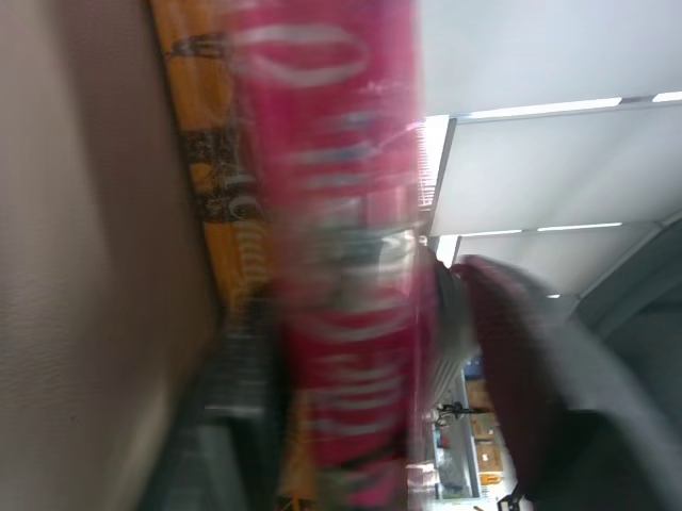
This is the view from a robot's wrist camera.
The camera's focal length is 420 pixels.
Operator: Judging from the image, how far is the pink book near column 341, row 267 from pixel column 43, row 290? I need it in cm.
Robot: 5.0 cm
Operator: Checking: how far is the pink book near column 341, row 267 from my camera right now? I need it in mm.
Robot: 69 mm
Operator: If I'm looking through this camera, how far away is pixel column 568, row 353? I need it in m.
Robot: 0.065 m
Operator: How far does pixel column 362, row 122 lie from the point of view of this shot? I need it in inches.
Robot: 2.5 in
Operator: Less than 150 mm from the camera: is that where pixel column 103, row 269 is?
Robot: yep
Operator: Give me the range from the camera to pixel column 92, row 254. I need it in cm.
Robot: 8.1 cm
